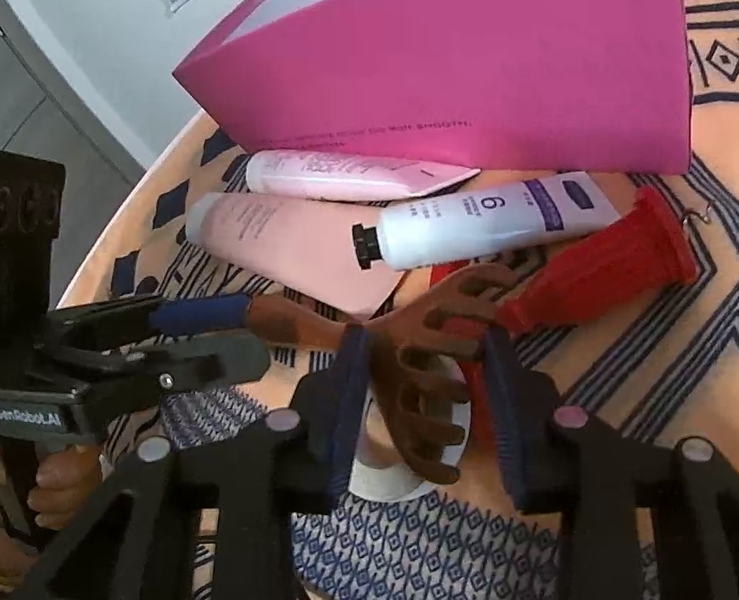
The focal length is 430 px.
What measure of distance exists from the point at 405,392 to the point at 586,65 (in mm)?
120

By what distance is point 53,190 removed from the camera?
0.583 feet

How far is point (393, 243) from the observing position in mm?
150

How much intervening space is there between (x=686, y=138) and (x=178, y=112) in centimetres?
110.8

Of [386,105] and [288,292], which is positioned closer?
[386,105]

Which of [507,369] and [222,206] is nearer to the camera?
[507,369]

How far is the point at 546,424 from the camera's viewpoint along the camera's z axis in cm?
7.7

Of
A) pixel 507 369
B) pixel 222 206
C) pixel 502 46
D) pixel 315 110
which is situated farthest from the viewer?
pixel 222 206

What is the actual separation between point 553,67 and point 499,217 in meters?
0.058

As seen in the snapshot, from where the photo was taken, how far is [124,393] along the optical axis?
124 millimetres

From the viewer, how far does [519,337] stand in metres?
0.145

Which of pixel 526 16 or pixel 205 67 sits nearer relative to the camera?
pixel 526 16

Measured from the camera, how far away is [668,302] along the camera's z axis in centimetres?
12.0

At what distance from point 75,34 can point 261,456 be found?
1343 millimetres

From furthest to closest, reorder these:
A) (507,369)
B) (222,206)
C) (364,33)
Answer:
(222,206) > (364,33) > (507,369)

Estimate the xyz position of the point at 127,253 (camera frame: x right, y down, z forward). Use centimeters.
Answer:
(-23.8, -3.6, 37.6)

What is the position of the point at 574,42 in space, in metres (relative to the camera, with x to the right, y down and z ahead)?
(0.065, -0.082, 0.110)

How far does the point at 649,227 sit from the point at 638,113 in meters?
0.049

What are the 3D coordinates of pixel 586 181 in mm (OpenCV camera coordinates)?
(90, -48, 158)

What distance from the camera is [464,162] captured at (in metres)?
0.197

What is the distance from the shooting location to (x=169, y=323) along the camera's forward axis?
0.211 metres

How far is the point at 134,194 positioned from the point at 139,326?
1.118 feet

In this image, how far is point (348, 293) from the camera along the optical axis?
0.618ft
